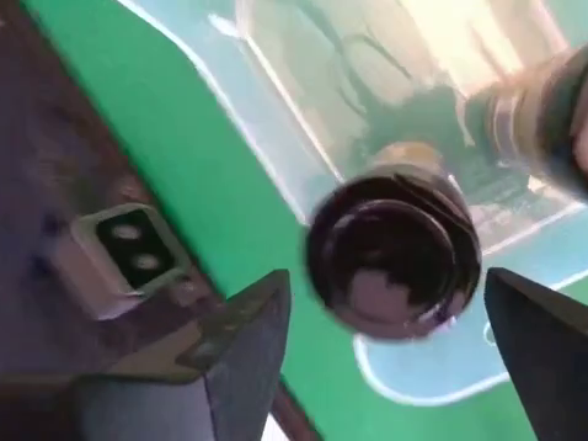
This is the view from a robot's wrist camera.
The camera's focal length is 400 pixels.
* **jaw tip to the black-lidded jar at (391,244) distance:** 1.7 centimeters
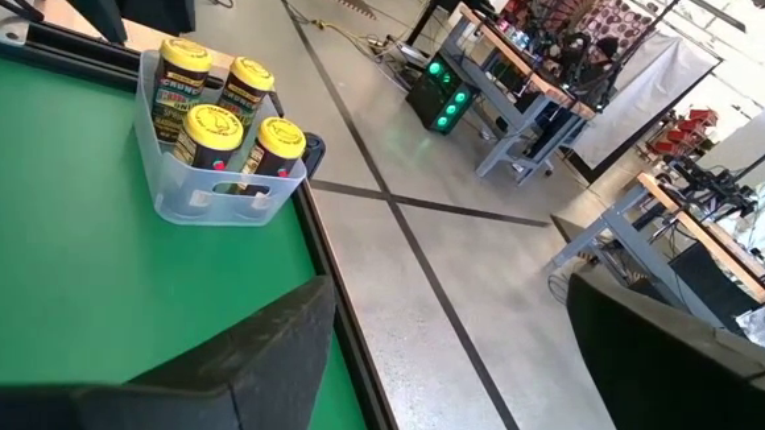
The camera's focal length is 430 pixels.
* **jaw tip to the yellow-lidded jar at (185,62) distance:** 44.9 centimeters
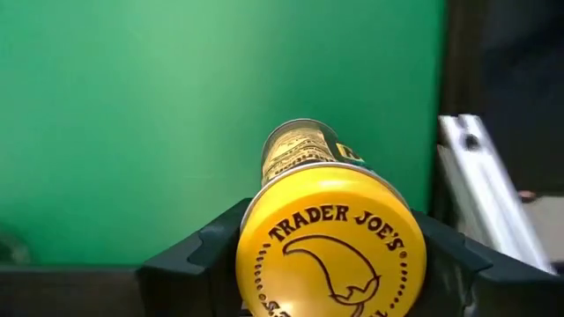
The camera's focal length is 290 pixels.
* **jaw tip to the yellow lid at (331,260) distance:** 4.2 centimeters
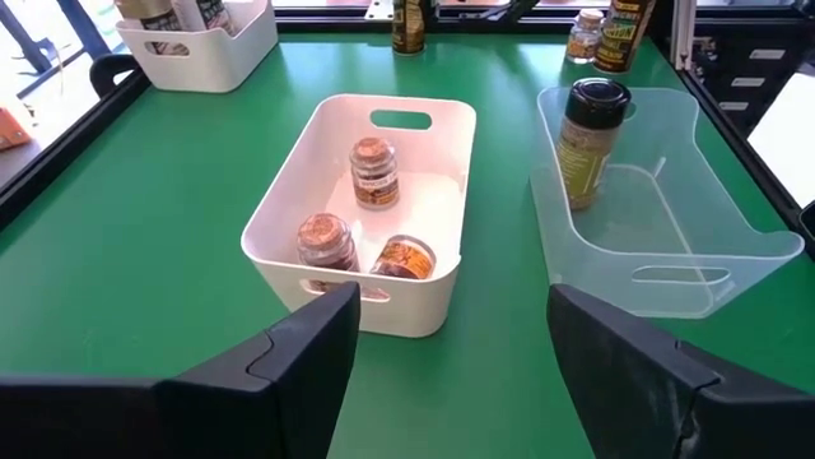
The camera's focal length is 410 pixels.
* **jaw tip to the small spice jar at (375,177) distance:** 25.7 centimeters
